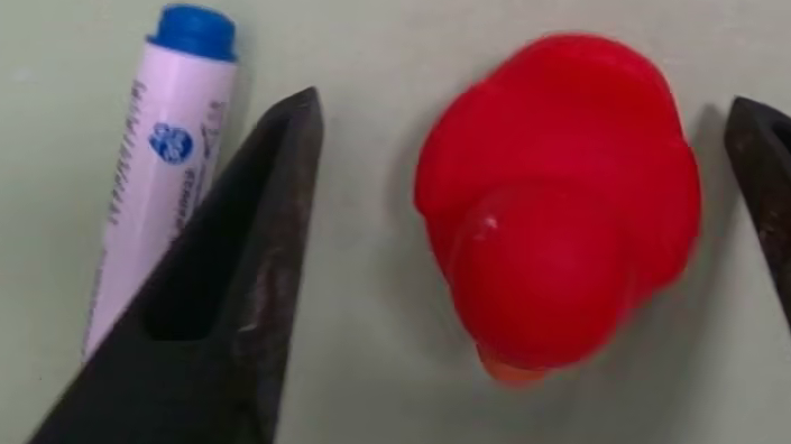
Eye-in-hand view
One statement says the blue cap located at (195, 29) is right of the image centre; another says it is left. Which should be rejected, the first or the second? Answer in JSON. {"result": "the first"}
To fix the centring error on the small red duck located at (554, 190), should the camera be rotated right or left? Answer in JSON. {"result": "right"}
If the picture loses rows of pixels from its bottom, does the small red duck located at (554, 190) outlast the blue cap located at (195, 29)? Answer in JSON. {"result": "no"}
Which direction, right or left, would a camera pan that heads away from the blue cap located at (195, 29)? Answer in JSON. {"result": "right"}
